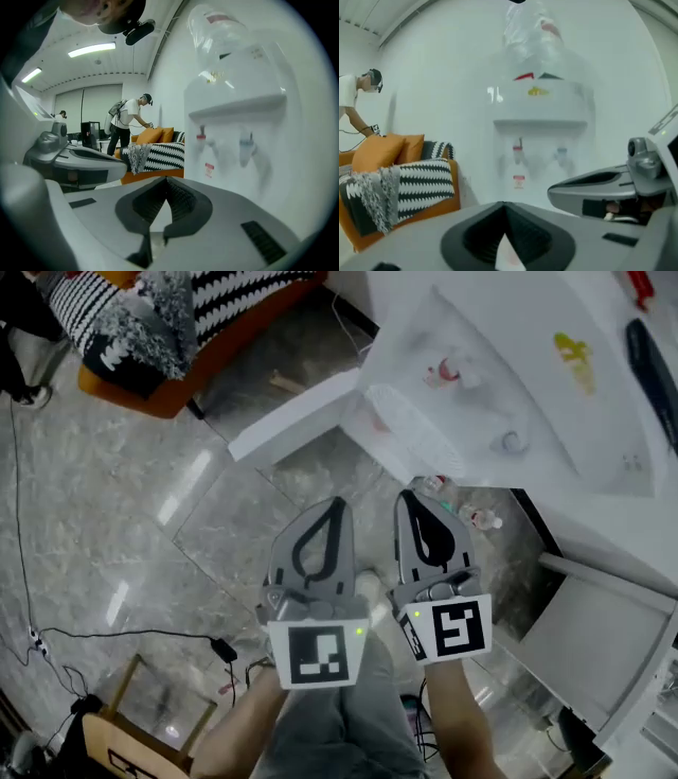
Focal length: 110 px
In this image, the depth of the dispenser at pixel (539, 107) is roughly 28.2cm.
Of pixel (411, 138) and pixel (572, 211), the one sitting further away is pixel (411, 138).
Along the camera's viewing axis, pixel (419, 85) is 75.4cm out.
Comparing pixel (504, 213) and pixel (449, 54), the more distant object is pixel (449, 54).
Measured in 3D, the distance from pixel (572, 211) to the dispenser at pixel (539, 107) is 24.9cm.
